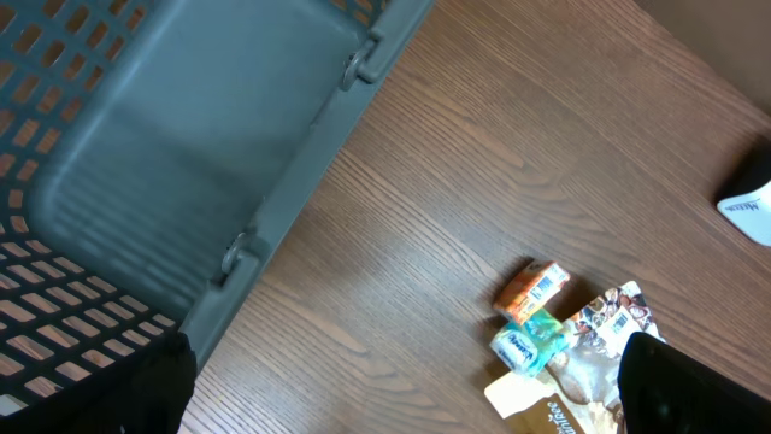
Measured along its longest side, the green packet at <525, 344> is about 7.0 cm.
To fit around the green packet at <525, 344>, the fingers should spread 5.0 cm.
In this image, the depth of the green packet at <525, 344> is roughly 41.9 cm.
